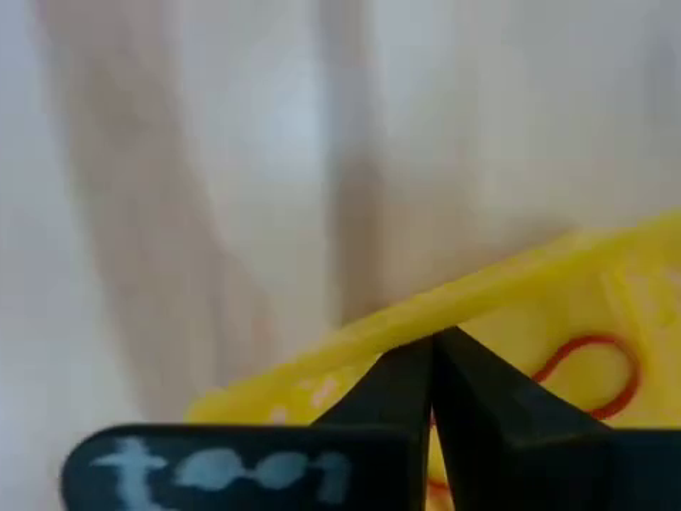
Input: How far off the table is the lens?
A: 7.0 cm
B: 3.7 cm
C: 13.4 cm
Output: C
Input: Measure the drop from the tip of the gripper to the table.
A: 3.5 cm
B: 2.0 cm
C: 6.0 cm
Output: A
